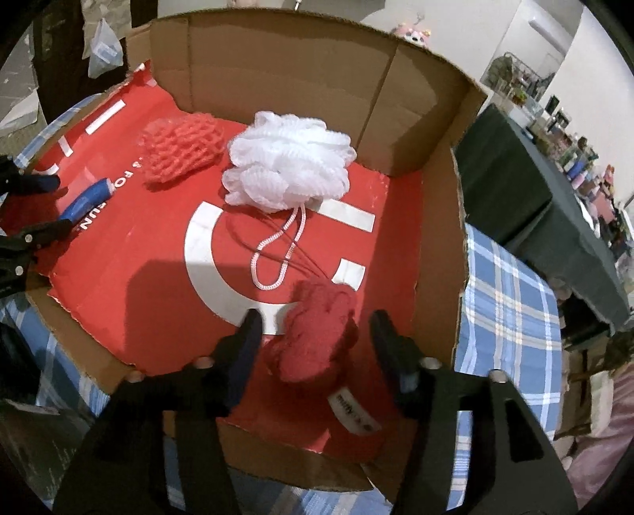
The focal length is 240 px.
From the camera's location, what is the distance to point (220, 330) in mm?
138

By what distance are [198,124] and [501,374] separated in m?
0.24

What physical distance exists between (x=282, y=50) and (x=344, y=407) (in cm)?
27.3

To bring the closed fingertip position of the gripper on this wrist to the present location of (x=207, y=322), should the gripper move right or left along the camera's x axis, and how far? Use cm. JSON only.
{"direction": "left", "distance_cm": 6.8}

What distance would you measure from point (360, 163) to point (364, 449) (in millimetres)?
248

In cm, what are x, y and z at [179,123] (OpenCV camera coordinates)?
(-10.7, -10.2, 15.1)

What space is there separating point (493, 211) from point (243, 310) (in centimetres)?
73.7

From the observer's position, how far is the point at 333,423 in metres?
0.12

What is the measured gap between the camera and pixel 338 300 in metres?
0.13

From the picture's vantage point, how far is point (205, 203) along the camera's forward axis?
0.18 meters

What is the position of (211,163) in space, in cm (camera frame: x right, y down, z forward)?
(-9.6, -8.3, 20.2)

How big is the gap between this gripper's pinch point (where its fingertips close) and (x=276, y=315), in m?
0.03

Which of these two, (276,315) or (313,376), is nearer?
(313,376)

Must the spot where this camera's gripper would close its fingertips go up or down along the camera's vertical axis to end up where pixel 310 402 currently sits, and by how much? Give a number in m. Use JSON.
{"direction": "down", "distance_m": 0.052}

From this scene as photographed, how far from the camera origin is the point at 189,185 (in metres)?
0.19

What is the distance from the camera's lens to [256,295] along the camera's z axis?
15.4 cm

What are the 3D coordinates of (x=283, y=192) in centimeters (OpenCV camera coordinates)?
(-1.9, -3.8, 15.0)

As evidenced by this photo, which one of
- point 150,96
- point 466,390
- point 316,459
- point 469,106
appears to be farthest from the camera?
point 150,96

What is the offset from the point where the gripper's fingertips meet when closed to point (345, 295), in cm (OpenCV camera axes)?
(1.7, -1.2, 1.0)

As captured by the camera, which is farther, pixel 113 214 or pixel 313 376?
pixel 113 214

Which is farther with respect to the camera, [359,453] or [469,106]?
[469,106]

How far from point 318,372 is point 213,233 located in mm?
120

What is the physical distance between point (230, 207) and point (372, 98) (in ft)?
0.51

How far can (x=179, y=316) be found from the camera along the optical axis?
5.32 inches

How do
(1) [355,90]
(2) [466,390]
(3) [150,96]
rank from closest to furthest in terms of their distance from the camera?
(2) [466,390] → (1) [355,90] → (3) [150,96]

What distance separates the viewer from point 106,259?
0.454ft

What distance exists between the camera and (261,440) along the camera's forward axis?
10.3 cm
